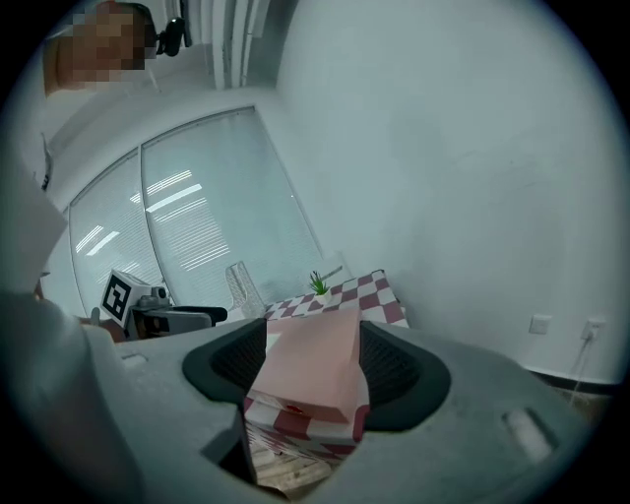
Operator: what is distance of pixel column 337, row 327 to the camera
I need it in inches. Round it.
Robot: Approximately 12 inches
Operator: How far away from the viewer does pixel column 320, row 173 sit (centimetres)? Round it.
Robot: Approximately 113 centimetres
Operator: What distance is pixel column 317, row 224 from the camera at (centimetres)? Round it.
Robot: Approximately 111 centimetres
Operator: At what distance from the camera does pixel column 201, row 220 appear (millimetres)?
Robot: Approximately 872 millimetres
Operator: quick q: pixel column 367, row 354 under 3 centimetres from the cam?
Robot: No
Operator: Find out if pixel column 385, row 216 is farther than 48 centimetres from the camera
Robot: Yes
